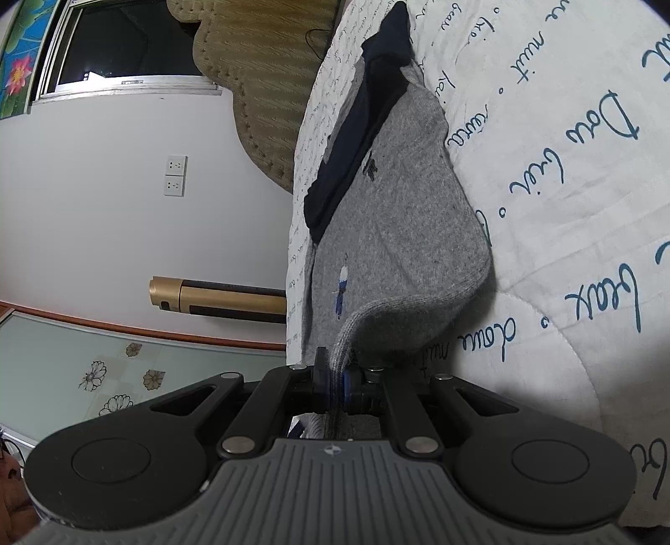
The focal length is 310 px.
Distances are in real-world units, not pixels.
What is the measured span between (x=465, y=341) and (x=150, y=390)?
4.033ft

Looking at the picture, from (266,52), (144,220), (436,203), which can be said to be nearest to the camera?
(436,203)

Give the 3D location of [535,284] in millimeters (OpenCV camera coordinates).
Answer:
(98, 2, 128)

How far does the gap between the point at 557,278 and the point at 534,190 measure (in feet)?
0.151

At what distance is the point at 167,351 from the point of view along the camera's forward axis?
127.0 cm

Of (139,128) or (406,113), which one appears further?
(139,128)

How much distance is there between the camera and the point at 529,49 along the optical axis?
0.375ft

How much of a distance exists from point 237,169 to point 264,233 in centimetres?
29.3

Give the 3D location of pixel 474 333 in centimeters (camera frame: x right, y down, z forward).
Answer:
(8.3, 3.1, 16.8)

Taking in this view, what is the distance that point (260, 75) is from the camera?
1002mm

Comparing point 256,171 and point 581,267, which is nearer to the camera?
point 581,267

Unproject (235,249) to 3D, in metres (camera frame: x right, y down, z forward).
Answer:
(-0.412, -0.132, 1.272)

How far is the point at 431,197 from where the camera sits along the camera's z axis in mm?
215

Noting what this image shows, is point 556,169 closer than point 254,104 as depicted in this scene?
Yes

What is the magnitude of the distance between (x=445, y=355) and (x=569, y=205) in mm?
123

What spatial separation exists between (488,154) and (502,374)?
128 mm

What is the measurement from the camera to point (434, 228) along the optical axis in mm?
212

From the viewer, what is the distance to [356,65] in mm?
428

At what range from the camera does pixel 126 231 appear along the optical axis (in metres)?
1.135

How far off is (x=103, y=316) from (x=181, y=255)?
0.552 metres

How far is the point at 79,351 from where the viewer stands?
1040mm

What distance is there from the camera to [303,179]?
2.697 ft

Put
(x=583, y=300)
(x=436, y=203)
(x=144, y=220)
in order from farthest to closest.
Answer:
(x=144, y=220) > (x=436, y=203) > (x=583, y=300)
